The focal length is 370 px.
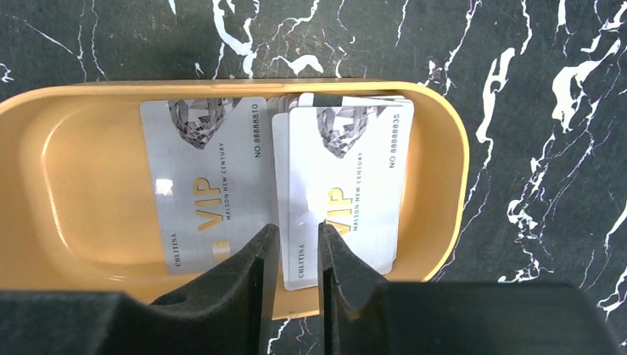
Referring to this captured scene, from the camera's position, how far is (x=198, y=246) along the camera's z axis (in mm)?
181

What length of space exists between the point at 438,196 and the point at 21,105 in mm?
169

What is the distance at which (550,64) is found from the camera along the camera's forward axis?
0.208 metres

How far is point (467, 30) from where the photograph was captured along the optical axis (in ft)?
0.621

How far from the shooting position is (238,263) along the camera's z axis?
9.8cm

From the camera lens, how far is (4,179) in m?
0.133

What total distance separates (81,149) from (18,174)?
0.024 meters

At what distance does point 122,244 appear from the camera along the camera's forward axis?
171 mm

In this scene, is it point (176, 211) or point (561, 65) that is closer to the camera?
point (176, 211)

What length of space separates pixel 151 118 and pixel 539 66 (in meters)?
0.206

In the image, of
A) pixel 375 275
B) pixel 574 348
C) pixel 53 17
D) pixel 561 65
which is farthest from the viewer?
pixel 561 65

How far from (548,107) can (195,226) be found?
0.691 feet

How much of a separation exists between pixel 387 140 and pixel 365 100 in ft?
0.070

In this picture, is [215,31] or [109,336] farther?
[215,31]

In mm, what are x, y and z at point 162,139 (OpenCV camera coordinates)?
(-66, -17, 162)

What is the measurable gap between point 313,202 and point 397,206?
4.3 centimetres

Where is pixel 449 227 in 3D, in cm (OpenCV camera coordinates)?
(6.4, 2.4, 17.2)

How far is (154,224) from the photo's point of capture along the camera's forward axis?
0.566 feet

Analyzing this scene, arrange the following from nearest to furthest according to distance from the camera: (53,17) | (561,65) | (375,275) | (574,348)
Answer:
(574,348)
(375,275)
(53,17)
(561,65)

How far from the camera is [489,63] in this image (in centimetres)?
19.8

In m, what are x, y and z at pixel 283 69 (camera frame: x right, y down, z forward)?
(-0.014, -0.050, 0.172)

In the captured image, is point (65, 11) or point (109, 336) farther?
point (65, 11)

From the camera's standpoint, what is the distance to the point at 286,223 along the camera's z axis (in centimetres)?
16.5
